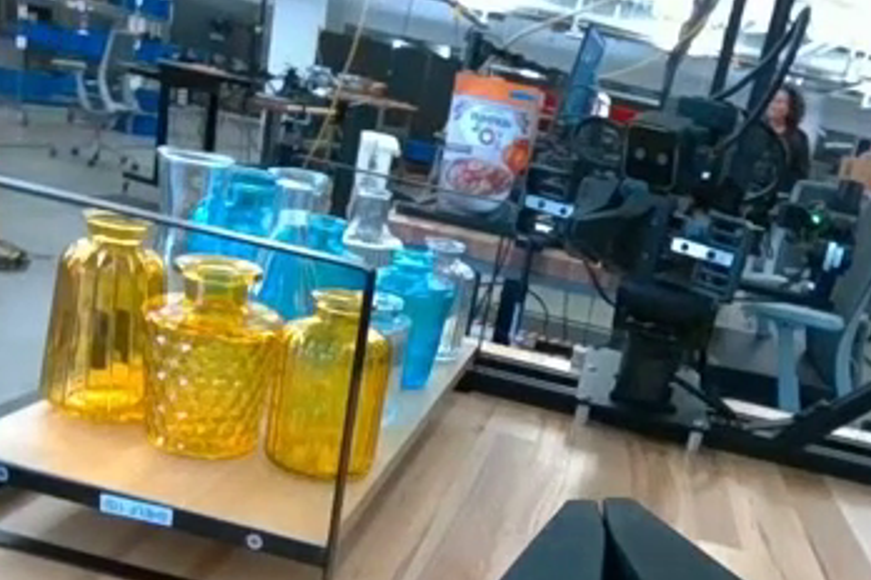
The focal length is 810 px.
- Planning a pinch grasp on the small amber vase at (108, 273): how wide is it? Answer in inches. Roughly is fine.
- 2 in
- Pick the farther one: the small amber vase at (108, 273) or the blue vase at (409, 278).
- the blue vase
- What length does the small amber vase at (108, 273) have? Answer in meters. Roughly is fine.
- 0.11 m
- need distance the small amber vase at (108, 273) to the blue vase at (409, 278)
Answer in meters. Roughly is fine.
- 0.21 m
